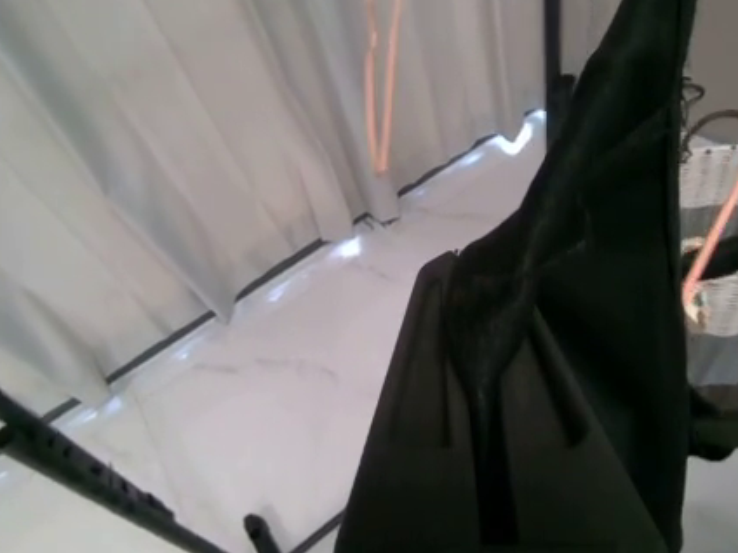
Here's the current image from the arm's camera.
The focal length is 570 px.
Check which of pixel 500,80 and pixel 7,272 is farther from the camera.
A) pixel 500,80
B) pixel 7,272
A)
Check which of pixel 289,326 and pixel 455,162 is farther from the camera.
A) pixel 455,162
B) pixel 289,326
A)
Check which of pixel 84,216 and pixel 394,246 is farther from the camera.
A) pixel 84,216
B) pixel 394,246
B)
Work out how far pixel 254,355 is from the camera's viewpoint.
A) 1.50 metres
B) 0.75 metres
A)
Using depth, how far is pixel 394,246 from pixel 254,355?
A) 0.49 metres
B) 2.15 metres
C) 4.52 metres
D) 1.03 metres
A)
